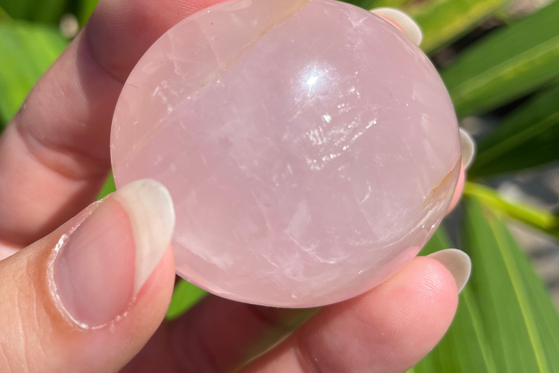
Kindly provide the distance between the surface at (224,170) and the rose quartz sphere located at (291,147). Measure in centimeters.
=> Around 0.9 centimeters.
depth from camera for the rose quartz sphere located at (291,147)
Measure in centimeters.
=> Around 10.2 centimeters.
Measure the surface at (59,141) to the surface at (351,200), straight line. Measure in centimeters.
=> Around 6.1 centimeters.
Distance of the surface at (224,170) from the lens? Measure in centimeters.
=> Around 10.3 centimeters.
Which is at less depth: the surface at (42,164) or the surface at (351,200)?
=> The surface at (351,200).
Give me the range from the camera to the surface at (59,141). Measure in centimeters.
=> Around 14.1 centimeters.
